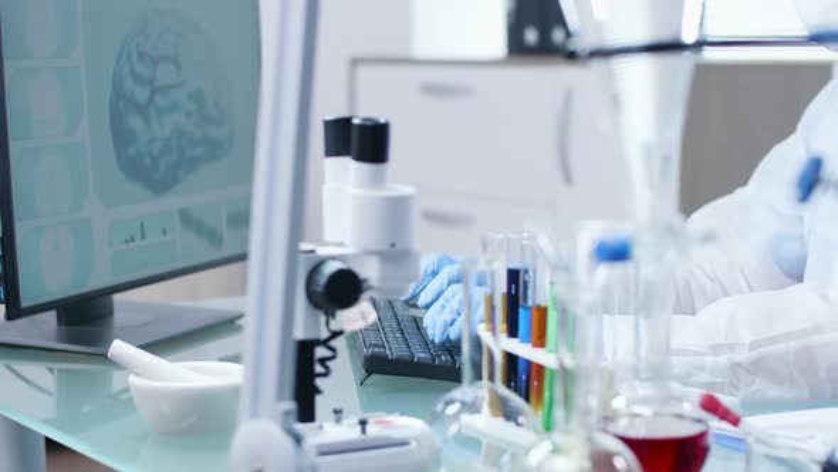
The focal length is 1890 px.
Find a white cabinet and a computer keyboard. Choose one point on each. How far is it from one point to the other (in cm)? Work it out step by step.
White cabinet: at (494, 145), depth ≈ 468.6 cm
Computer keyboard: at (406, 346), depth ≈ 219.1 cm
Offset across the image ≈ 40.5 cm
Depth offset = 468.6 - 219.1 = 249.5 cm
Distance = √(offset across the image² + depth offset²) = √(40.5² + 249.5²) = 252.8 cm
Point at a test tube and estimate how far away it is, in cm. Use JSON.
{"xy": [526, 310], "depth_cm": 183.9}
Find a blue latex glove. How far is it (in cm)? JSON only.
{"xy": [452, 314], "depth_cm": 219.4}
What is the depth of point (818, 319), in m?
2.112
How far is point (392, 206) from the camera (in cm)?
168.6
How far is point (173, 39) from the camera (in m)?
2.553
